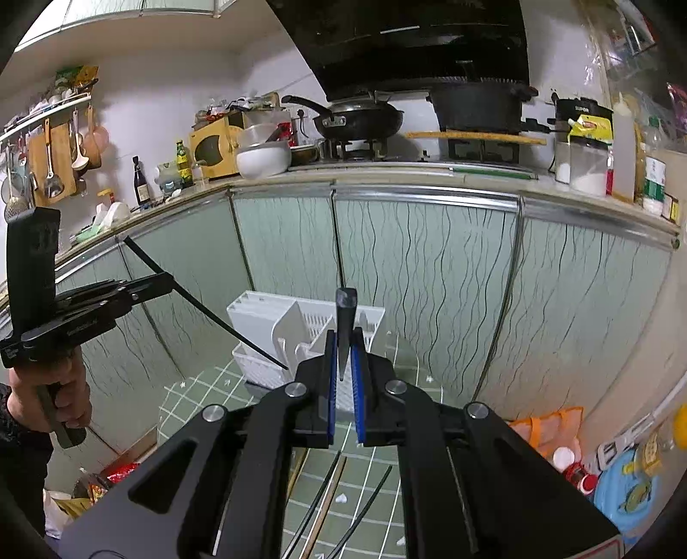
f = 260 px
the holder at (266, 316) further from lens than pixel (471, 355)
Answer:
no
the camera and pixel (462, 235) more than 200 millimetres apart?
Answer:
yes
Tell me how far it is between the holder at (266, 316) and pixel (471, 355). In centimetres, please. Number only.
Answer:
54.9
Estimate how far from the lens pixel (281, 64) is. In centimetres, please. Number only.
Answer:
110.3
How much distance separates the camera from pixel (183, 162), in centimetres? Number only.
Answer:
110.8
